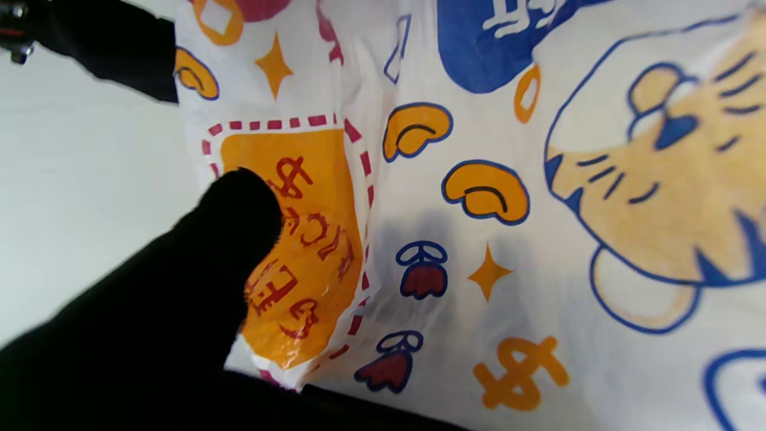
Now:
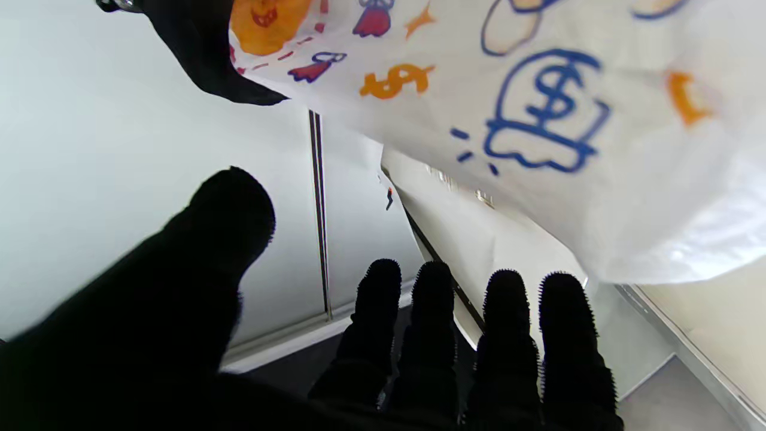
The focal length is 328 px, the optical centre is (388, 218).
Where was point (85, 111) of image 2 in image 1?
[70, 263]
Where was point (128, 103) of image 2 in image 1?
[113, 248]
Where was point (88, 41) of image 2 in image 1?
[73, 199]
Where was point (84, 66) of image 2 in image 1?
[69, 222]
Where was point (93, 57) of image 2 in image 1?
[77, 213]
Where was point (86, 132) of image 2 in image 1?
[70, 284]
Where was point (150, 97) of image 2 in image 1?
[135, 238]
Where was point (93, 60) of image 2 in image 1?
[78, 215]
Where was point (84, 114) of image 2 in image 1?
[68, 267]
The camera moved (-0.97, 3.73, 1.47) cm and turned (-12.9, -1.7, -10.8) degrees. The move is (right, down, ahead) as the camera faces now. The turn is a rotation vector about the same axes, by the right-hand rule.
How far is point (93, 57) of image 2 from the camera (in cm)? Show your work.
Same point in image 1: (77, 213)
Lens distortion: small
With the camera's turn undone = (77, 213) rotated by (12.9, 1.7, 10.8) degrees = (94, 80)
Parallax in y = 80 - 57 = 23 px
Pixels from centre = 80 - 218 = -138 px
Depth = (focal length * move down - pixels from centre * move ahead) / parallax = (328 * 3.73 - (-138) * 1.47) / 23 = (1223.44 - (-202.86)) / 23 = 1426.3 / 23 = 62.0 cm
